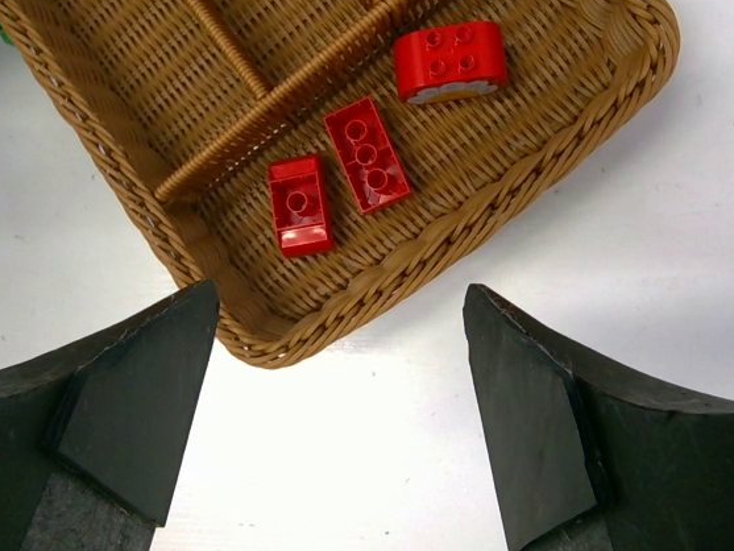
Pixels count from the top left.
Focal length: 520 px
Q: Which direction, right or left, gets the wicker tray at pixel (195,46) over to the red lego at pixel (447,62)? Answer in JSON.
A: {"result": "right"}
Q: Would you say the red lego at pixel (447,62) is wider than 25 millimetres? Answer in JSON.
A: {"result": true}
